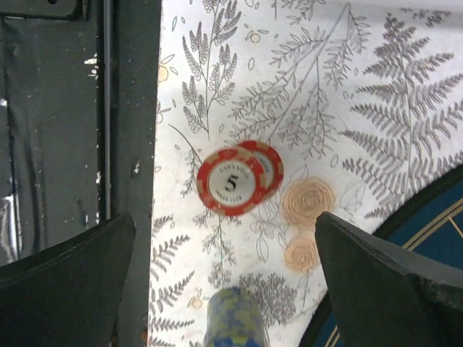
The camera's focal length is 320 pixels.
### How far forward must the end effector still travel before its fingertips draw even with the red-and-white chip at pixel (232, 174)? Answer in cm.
4 cm.

